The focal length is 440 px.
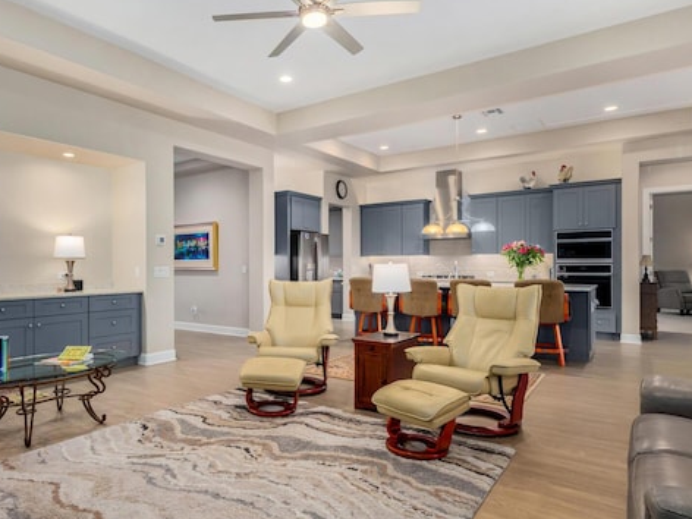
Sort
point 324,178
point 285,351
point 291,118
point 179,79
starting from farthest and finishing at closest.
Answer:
point 324,178
point 291,118
point 179,79
point 285,351

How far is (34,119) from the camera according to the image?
14.1 ft

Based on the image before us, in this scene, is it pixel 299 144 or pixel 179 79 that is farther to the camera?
pixel 299 144

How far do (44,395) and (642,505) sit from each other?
15.0 feet

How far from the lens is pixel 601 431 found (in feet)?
10.2

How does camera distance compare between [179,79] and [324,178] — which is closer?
[179,79]

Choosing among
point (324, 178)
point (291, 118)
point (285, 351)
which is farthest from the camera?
point (324, 178)

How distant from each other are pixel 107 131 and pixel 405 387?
14.0ft

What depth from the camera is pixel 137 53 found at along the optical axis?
14.4 ft

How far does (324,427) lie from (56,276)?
3.84m

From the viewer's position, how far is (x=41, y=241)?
504cm

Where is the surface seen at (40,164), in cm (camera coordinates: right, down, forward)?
(-340, -105, 504)

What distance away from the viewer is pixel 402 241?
8.87 metres

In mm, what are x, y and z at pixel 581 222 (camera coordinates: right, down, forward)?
(3739, -591, 7010)

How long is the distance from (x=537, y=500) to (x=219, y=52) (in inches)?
175

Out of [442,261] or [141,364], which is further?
[442,261]

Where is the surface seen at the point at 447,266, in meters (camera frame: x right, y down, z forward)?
(1.98, 0.13, 8.60)

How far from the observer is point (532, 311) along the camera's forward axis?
10.8 ft

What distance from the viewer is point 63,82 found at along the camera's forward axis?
14.6 feet

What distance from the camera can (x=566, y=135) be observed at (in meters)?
6.93

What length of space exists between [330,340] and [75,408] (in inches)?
86.4

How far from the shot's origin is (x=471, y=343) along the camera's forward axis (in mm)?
3417

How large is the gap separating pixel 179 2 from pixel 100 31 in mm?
958
